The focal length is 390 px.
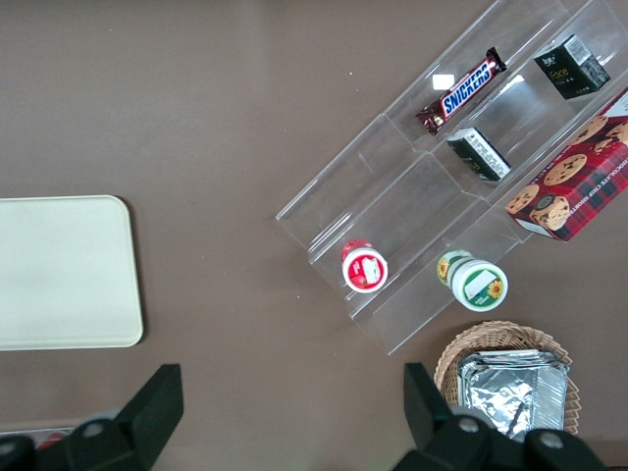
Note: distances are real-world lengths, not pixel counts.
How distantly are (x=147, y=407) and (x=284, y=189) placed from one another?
510mm

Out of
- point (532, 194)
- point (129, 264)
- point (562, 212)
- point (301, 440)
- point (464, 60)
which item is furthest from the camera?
point (301, 440)

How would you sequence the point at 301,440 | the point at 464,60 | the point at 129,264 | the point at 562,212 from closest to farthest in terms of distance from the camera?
the point at 562,212 < the point at 464,60 < the point at 129,264 < the point at 301,440

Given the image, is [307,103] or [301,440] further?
[301,440]

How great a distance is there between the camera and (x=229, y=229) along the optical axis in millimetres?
624

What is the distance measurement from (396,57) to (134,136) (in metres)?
0.413

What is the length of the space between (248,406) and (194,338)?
0.500 ft

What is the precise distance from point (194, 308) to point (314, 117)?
14.42 inches

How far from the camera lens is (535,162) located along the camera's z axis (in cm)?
53.2

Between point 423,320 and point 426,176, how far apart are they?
0.225 meters

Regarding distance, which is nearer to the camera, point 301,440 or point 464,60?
point 464,60

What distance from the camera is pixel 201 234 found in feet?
2.055

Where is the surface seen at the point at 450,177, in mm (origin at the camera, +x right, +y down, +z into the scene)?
(202, -86, 602)

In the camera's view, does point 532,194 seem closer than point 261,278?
Yes

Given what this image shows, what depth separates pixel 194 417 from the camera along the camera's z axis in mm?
682

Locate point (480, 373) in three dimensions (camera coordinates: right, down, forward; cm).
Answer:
(24.4, 21.5, 59.5)

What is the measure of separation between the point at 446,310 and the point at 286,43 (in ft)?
1.598

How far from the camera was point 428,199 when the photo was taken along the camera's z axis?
0.610m

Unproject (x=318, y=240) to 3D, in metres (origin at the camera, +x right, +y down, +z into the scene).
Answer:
(-0.003, 0.013, 0.617)

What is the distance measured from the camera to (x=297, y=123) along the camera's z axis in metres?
0.592

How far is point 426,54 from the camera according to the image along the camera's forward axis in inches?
22.49

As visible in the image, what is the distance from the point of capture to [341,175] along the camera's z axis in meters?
0.603

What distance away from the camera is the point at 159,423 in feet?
0.402
